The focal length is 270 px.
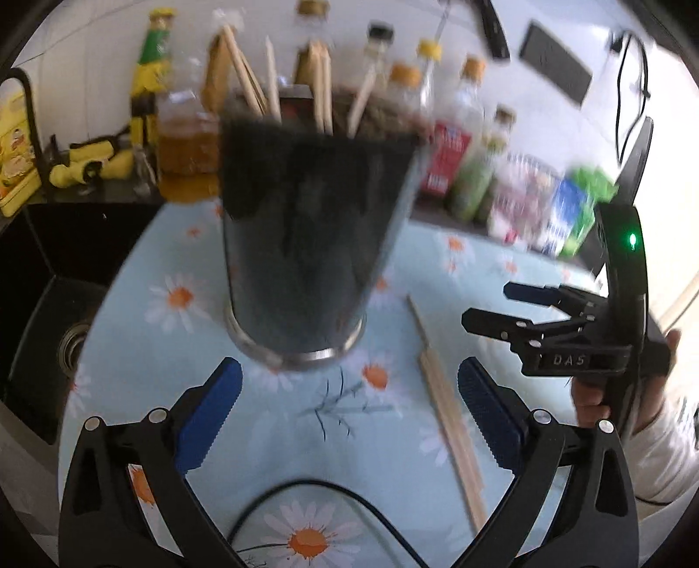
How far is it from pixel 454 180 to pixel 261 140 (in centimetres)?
40.0

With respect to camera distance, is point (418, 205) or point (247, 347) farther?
point (418, 205)

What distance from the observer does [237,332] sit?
19.0cm

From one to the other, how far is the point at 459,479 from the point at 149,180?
471mm

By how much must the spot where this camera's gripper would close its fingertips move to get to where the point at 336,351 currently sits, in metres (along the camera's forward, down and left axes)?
(0.068, 0.016, 0.009)

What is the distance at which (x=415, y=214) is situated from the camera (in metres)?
0.39

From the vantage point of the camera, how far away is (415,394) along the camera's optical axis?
0.20 meters

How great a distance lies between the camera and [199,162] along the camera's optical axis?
254 millimetres

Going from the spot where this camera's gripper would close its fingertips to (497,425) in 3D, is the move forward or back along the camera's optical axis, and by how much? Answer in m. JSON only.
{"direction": "back", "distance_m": 0.060}

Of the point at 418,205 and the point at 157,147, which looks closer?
the point at 157,147

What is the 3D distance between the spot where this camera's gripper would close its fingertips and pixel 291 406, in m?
0.07

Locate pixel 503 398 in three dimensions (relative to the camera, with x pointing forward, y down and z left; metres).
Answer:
(0.074, 0.039, -0.052)

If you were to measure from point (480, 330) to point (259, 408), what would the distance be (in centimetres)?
16.3

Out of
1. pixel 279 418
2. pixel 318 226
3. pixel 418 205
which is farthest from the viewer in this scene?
pixel 418 205

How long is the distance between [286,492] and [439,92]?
18.37 inches

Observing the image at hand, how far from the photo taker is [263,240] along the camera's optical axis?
0.11m

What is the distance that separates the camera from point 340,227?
107 millimetres

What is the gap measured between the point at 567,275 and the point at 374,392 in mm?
514

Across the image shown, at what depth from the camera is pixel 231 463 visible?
13.0cm

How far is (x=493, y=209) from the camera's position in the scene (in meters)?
0.39

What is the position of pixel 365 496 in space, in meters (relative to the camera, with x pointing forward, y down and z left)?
(0.135, 0.137, -0.011)

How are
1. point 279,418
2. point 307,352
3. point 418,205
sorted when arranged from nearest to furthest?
point 279,418, point 307,352, point 418,205

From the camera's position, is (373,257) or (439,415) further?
(439,415)

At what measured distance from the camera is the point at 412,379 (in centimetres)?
20.5

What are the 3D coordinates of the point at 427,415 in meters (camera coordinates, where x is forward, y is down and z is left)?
(0.185, 0.102, -0.062)

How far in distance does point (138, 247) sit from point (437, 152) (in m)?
0.40

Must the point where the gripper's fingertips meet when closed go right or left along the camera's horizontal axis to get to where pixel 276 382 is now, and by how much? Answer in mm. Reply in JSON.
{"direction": "left", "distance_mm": 51}
